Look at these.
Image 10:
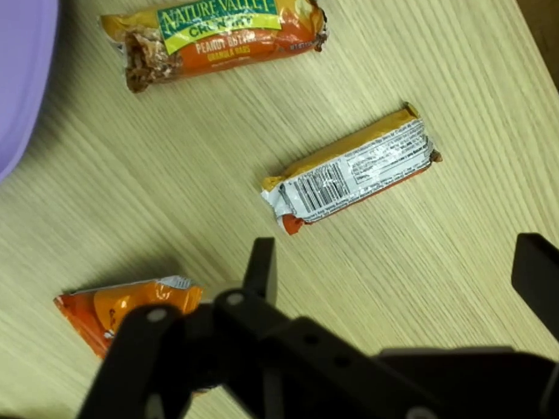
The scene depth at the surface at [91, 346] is 319 mm.
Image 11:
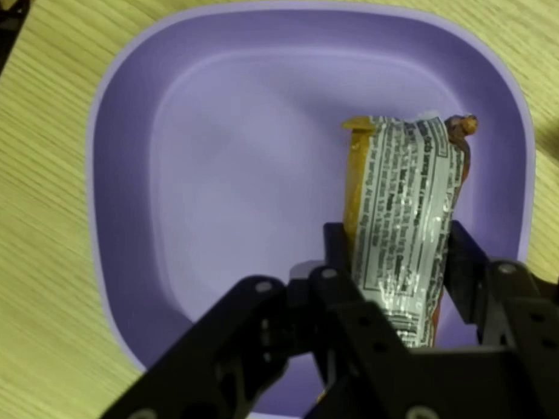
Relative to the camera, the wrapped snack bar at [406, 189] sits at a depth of 148 mm.
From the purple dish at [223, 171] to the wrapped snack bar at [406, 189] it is 99 mm.
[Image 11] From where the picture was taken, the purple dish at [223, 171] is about 216 mm away.
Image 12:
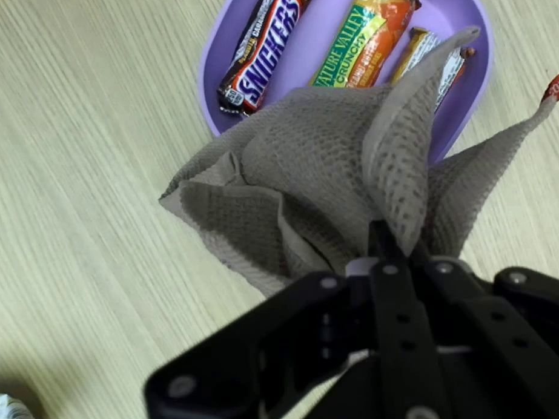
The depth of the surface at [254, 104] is 316 mm.
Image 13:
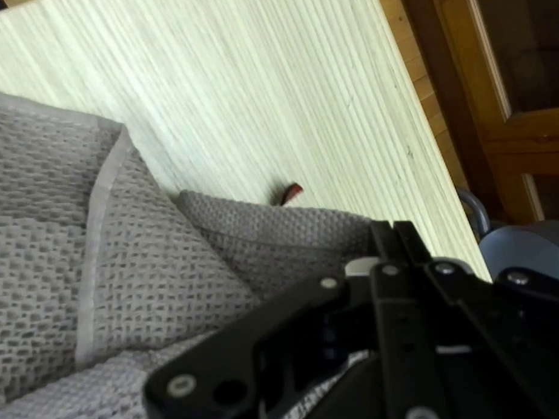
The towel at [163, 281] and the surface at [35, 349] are 59 mm apart.
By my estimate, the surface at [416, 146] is 328 mm from the camera.
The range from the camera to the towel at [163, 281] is 191 mm.
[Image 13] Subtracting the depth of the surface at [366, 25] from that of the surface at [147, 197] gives -87 mm.
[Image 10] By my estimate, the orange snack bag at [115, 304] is 290 mm from the camera.
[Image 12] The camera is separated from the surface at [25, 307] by 388 mm.
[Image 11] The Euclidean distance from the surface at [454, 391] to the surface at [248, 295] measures 56 mm.
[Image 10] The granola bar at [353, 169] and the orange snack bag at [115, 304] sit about 176 mm from each other.
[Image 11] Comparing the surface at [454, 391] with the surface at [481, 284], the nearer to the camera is the surface at [454, 391].
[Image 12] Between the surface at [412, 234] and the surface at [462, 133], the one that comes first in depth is the surface at [412, 234].
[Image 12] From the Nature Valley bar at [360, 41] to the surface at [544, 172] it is 182 mm.
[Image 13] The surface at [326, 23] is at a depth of 284 mm.
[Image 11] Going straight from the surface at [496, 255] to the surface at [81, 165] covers 202 mm.
